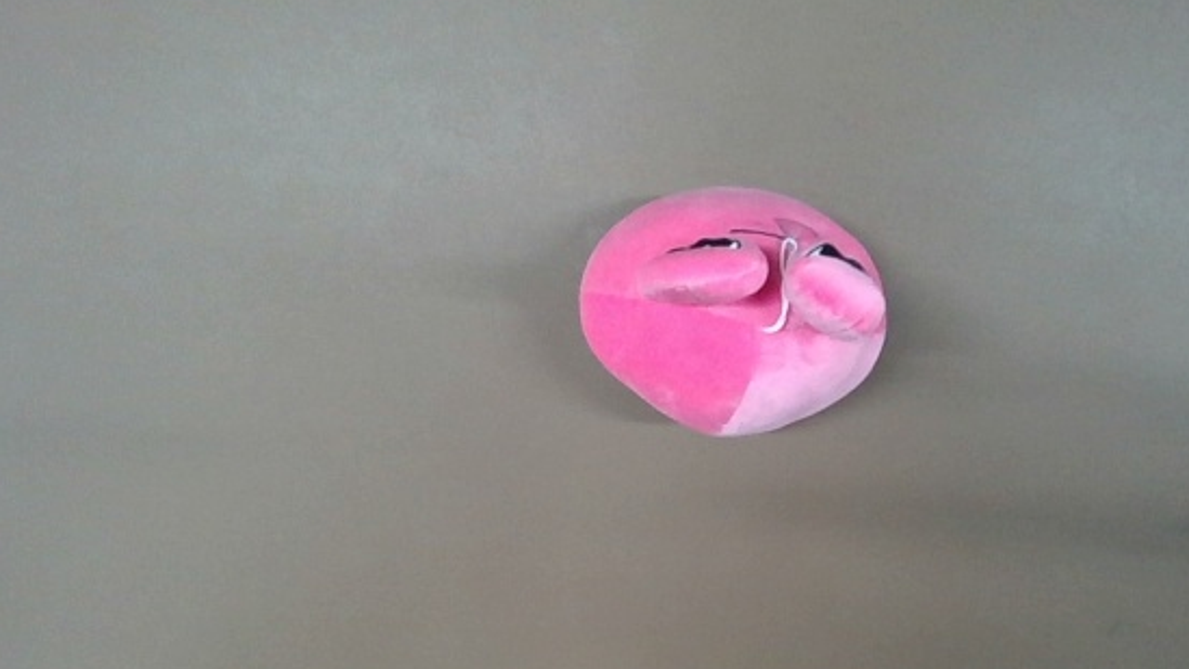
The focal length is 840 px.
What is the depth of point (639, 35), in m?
0.535
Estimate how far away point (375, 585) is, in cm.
65.4
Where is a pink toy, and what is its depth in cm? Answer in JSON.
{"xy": [730, 304], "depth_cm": 42.7}
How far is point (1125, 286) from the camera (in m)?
0.548
